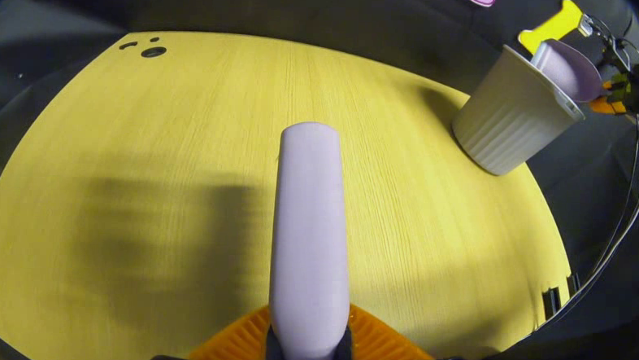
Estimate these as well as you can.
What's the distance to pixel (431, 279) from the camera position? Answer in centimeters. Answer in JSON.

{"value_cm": 28.3}

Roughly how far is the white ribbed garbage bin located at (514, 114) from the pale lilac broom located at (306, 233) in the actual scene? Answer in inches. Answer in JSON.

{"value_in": 19.1}

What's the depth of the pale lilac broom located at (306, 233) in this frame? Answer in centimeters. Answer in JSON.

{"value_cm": 11.9}

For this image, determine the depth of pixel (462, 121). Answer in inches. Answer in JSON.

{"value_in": 19.9}

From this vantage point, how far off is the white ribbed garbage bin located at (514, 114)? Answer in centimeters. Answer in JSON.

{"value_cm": 37.5}

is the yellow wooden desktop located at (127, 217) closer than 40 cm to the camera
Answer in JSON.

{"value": true}

